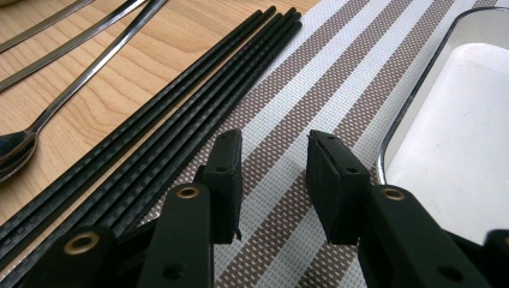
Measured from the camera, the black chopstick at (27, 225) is 100 millimetres away.
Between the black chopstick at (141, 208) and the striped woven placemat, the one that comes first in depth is the black chopstick.
